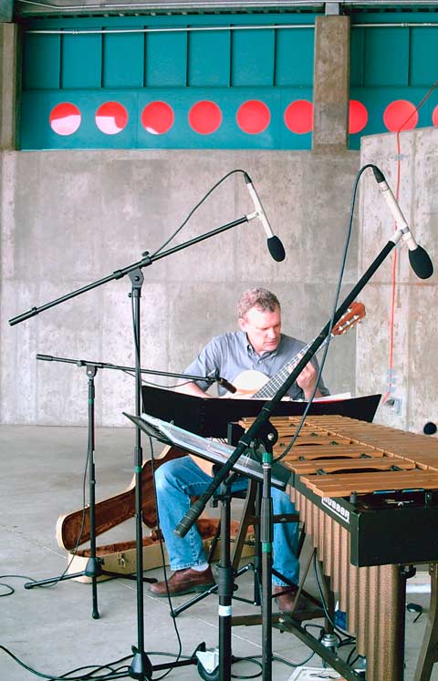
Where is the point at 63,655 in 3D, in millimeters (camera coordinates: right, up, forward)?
(-613, -1241, 3475)

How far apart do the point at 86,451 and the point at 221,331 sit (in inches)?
93.6

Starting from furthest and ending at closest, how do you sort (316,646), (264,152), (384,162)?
(264,152) → (384,162) → (316,646)

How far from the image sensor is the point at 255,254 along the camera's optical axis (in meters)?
9.72

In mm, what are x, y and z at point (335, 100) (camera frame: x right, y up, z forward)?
(1278, 2637, 9688)

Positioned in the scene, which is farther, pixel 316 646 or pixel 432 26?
pixel 432 26

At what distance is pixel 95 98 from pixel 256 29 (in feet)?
6.70

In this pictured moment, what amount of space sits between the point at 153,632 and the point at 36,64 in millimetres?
8314

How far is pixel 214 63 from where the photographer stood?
10227 mm

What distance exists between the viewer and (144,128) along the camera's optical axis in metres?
10.3

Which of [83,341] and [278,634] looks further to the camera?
[83,341]

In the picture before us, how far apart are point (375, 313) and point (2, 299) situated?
14.9 ft

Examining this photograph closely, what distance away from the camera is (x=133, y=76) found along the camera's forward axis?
10336 mm

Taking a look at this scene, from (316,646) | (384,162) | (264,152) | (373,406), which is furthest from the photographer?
(264,152)

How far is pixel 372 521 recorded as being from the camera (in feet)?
7.55

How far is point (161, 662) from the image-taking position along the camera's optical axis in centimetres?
341

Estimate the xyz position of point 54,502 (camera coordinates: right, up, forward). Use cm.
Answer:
(-114, -112, 610)

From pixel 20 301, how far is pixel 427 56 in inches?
212

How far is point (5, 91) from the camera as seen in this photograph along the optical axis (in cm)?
1027

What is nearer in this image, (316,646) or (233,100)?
(316,646)

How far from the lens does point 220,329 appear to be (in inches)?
386

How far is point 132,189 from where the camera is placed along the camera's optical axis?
9906mm

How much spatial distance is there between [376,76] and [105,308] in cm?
405
